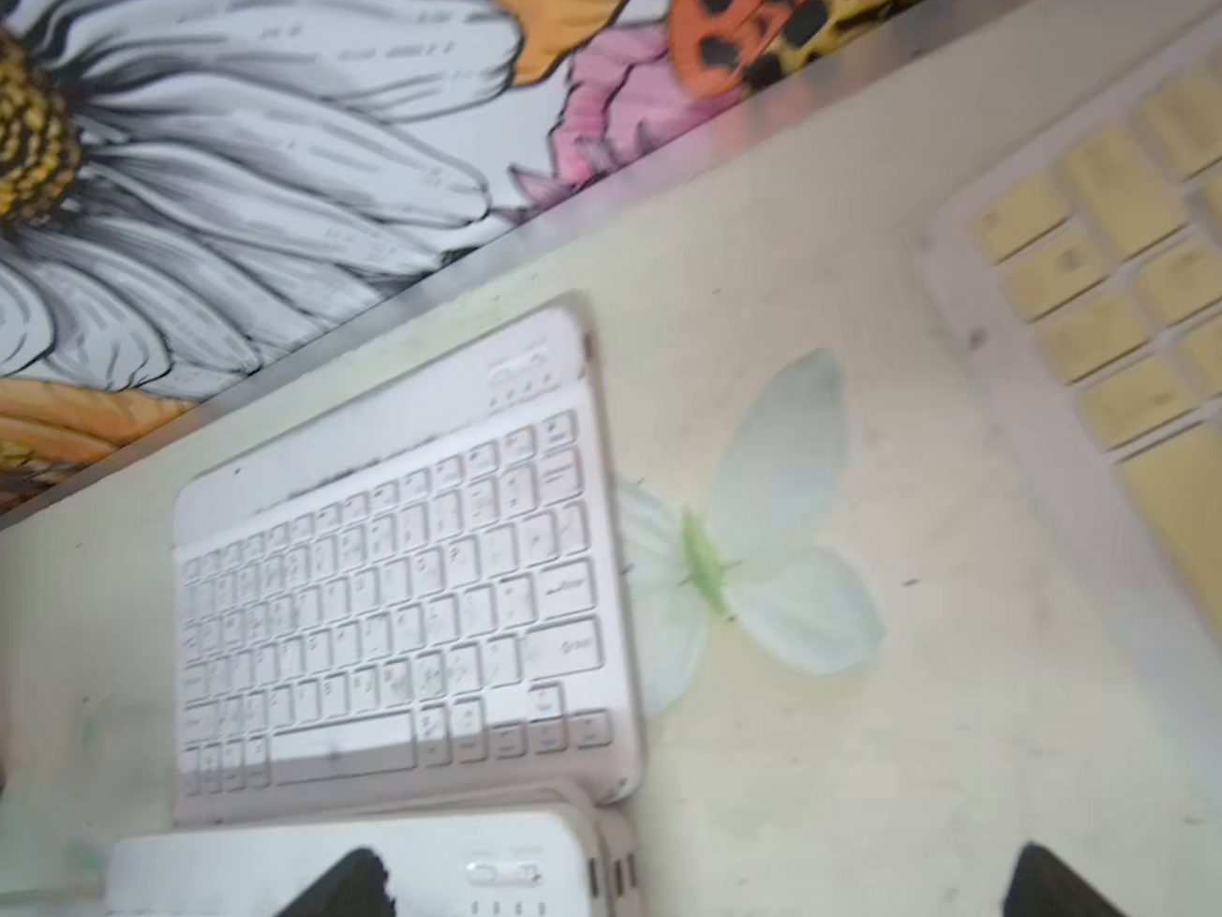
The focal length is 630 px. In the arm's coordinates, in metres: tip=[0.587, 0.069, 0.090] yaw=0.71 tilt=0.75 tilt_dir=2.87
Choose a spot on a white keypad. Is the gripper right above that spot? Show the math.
White keypad: pixel (397, 588)
Where the gripper would land: (841, 761)
Gap right in the image ≈ -0.168 m
Gap up in the image ≈ 0.043 m
Image right, in the arm's axes = (cos(yaw), sin(yaw)) = (cos(0.71), sin(0.71)) = (0.758, 0.652)
Image up, in the arm's axes = (-sin(yaw), cos(yaw)) = (-0.652, 0.758)
Move = gap right * image right + gap up * image up = -0.168 * (0.758, 0.652) + 0.043 * (-0.652, 0.758) = (-0.155, -0.077) m
Goal = tip + move = (0.587, 0.069) + (-0.155, -0.077) = (0.432, -0.008) m
Length of the move = sqrt((-0.155)^2 + (-0.077)^2) = 0.173 m
Lined up (within 0.02 m)? 0.173 >= 0.02, so no
